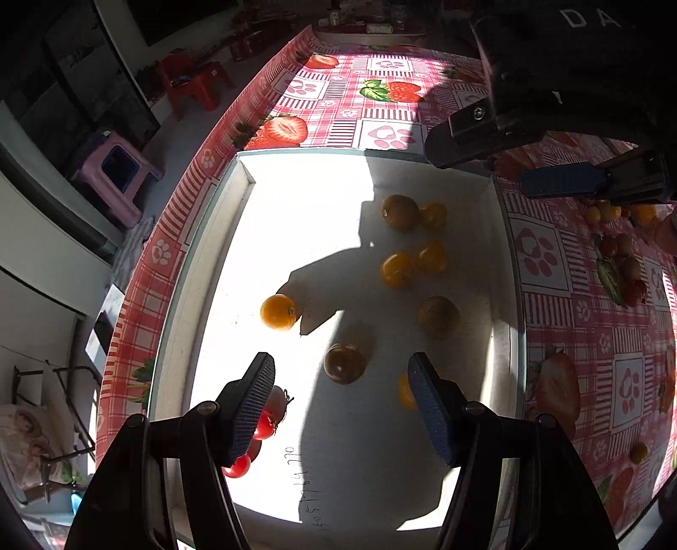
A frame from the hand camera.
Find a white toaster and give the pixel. Not visible
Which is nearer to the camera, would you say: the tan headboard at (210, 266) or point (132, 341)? Not in view
